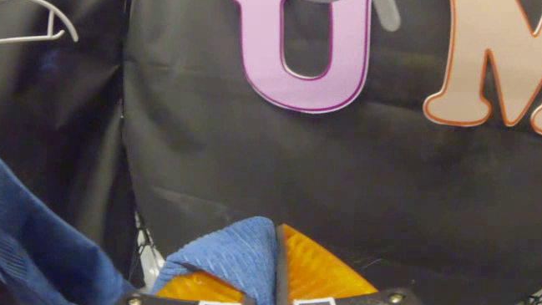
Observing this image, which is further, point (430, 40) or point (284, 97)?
point (284, 97)

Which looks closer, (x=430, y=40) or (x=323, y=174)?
(x=430, y=40)

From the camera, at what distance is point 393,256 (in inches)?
19.77

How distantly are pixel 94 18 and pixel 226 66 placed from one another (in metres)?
0.324

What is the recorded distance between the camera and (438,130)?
0.392m

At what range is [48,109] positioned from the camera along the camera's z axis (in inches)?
15.19

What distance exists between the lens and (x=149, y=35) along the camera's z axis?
0.516 meters

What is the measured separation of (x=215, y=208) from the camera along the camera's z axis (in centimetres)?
49.3

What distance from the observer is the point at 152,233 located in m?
0.519

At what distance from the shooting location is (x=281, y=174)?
51.4cm

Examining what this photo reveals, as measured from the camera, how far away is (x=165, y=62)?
52.2 cm

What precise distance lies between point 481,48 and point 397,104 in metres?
0.186

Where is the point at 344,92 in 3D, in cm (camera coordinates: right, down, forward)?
(12.5, -11.2, 42.7)

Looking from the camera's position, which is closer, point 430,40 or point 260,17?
point 430,40

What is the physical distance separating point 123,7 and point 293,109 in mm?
479

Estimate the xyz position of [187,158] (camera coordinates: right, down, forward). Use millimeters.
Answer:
(-161, 16, 500)

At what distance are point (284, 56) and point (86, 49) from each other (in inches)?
16.29

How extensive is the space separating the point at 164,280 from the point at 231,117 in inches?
17.17

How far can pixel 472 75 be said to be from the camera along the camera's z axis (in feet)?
1.055

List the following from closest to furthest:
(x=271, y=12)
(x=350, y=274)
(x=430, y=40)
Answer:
1. (x=350, y=274)
2. (x=430, y=40)
3. (x=271, y=12)

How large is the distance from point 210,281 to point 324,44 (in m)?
0.440

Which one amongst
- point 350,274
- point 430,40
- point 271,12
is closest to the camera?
point 350,274

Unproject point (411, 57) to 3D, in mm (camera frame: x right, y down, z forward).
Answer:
(230, -166, 364)
